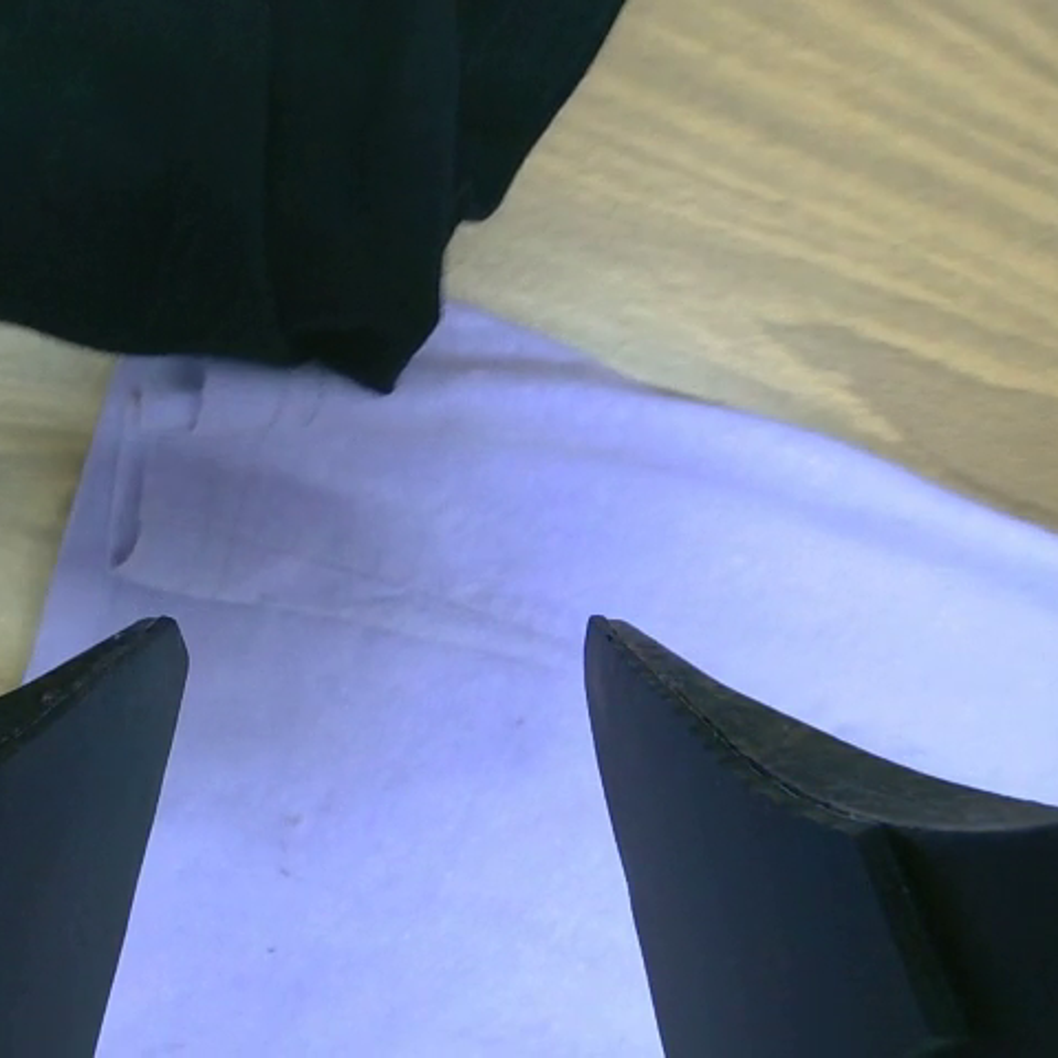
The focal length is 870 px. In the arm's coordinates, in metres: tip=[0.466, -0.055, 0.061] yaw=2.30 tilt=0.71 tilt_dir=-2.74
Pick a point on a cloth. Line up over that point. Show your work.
Cloth: pixel (382, 876)
Where the gripper would land: (338, 574)
Gap right in the picture: about 0.010 m
Gap up in the picture: about -0.080 m
Picture right, in the arm's axes = (cos(yaw), sin(yaw)) = (cos(2.30), sin(2.30)) = (-0.666, 0.746)
Picture up, in the arm's axes = (-sin(yaw), cos(yaw)) = (-0.746, -0.666)
Move = gap right * picture right + gap up * picture up = 0.010 * (-0.666, 0.746) + (-0.080) * (-0.746, -0.666) = (0.053, 0.061) m
New position = tip + move = (0.466, -0.055) + (0.053, 0.061) = (0.519, 0.006) m
Length of the move = sqrt(0.053^2 + 0.061^2) = 0.081 m
Lined up to begin with (within 0.02 m)? 0.081 >= 0.02, so no
